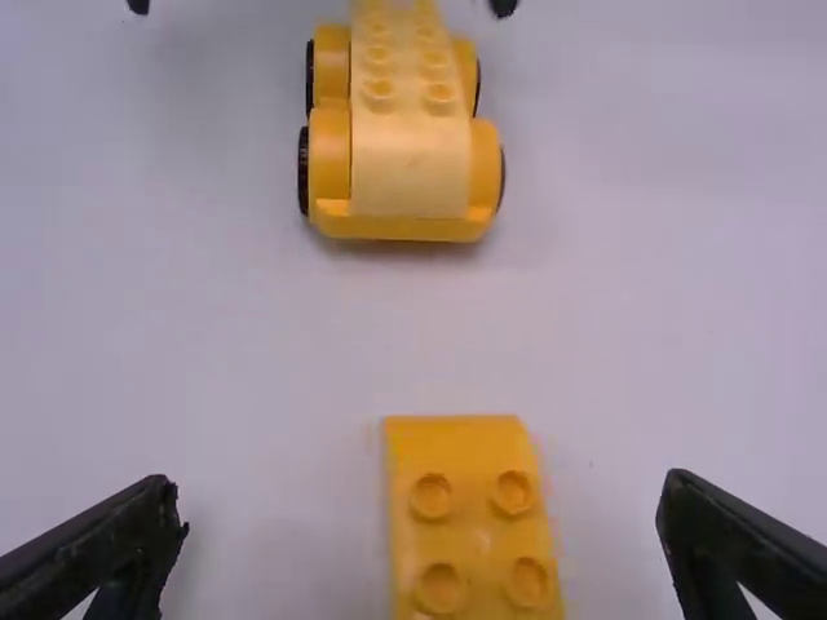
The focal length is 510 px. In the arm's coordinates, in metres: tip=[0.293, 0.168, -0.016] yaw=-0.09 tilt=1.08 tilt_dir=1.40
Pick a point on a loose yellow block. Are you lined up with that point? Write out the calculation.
Loose yellow block: at (472, 518)
Where the gripper would land if lowered straight down: (416, 506)
Offset right in the image: about 0.011 m
Offset up in the image: about -0.002 m
Image right, in the arm's axes = (cos(yaw), sin(yaw)) = (cos(-0.09), sin(-0.09)) = (0.996, -0.090)
Image up, in the arm's axes = (-sin(yaw), cos(yaw)) = (0.090, 0.996)
Move = offset right * image right + offset up * image up = 0.011 * (0.996, -0.090) + (-0.002) * (0.090, 0.996) = (0.011, -0.003) m
Goal = tip + move = (0.293, 0.168) + (0.011, -0.003) = (0.304, 0.165) m
Distance to move = sqrt(0.011^2 + (-0.003)^2) = 0.011 m
Lined up (within 0.02 m)? 0.011 < 0.02, so yes
